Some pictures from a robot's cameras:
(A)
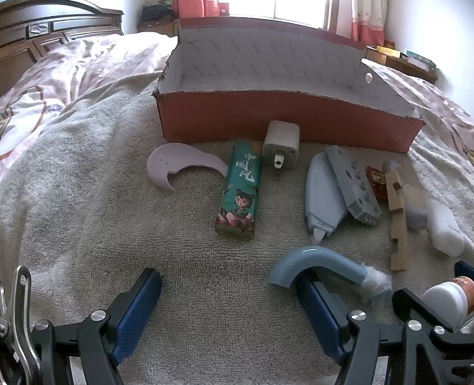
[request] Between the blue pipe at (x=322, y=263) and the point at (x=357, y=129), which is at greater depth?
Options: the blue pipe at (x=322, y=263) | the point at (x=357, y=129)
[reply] the point at (x=357, y=129)
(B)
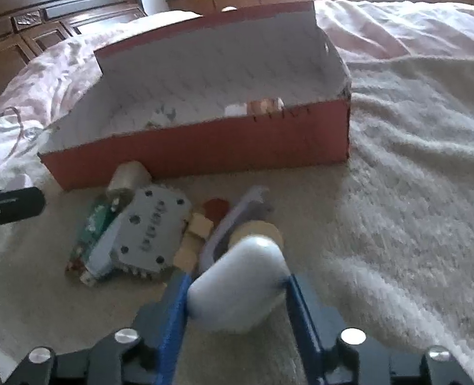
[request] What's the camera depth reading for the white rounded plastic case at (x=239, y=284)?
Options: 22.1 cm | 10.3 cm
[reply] 10.3 cm
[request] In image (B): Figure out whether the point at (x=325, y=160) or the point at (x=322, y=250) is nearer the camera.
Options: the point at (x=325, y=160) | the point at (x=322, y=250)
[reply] the point at (x=322, y=250)
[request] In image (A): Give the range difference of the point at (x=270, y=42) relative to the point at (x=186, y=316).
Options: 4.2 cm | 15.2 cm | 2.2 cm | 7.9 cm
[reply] 15.2 cm
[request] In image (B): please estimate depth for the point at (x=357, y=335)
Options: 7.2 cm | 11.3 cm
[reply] 7.2 cm
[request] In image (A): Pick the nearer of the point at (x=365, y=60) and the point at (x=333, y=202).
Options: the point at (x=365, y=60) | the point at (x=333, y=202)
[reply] the point at (x=333, y=202)
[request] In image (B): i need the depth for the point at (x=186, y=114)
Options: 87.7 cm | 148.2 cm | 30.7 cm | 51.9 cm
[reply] 30.7 cm
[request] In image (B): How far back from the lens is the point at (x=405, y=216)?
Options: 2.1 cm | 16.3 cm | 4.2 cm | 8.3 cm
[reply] 16.3 cm
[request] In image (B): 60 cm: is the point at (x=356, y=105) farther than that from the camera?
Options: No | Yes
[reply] No
